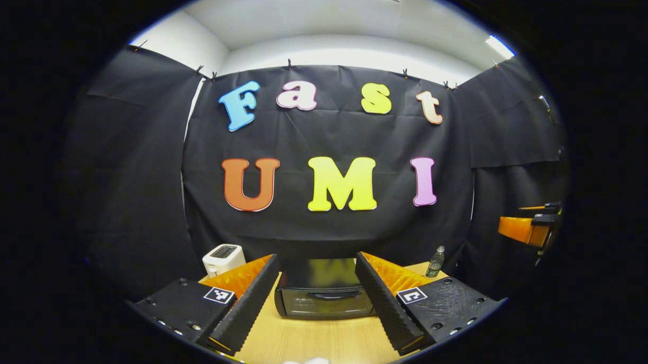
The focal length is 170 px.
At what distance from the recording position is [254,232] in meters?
0.759

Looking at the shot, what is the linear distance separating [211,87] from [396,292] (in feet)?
4.499

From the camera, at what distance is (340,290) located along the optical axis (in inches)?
14.04

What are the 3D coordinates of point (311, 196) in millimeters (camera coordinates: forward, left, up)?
(813, 59, -79)

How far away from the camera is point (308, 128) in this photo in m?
0.845

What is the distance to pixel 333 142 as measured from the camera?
85.2cm

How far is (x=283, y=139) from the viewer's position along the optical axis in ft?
2.731

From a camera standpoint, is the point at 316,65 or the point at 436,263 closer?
the point at 436,263

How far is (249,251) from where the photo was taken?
2.434ft

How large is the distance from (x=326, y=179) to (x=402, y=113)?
0.660 metres

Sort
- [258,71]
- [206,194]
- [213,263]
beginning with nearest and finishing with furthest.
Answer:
[213,263] < [206,194] < [258,71]

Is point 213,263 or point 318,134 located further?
point 318,134

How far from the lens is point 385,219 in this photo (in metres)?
0.797

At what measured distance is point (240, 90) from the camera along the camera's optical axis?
2.745ft

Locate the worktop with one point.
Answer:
(322, 340)

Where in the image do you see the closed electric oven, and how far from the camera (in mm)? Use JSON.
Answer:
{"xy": [325, 296], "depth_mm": 341}

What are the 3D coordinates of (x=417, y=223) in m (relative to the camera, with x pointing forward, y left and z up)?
(0.804, -0.518, -0.260)

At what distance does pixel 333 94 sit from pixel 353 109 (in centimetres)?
16.1

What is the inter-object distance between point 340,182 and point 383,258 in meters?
0.525
